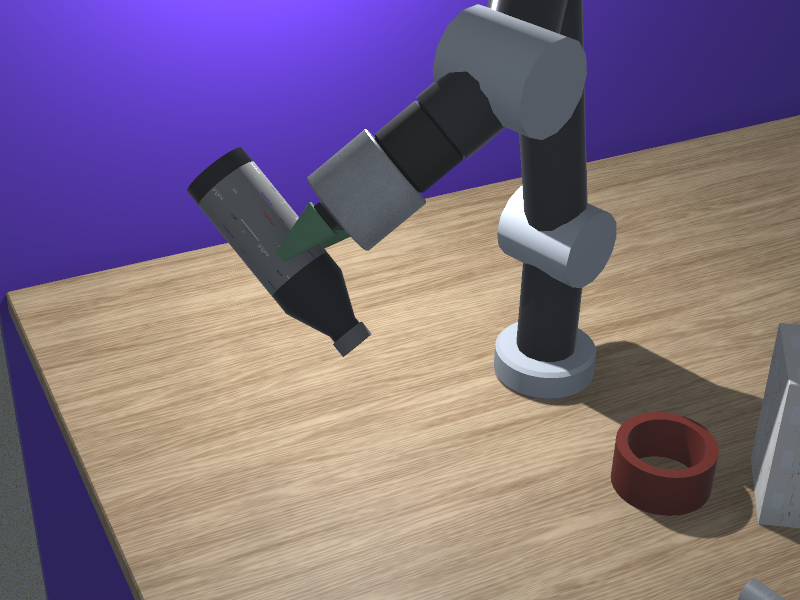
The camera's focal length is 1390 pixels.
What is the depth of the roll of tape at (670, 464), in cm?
132.2
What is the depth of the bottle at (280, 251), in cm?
110.2
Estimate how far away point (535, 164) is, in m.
1.332
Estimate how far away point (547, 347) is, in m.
1.463
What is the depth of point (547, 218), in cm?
137.1
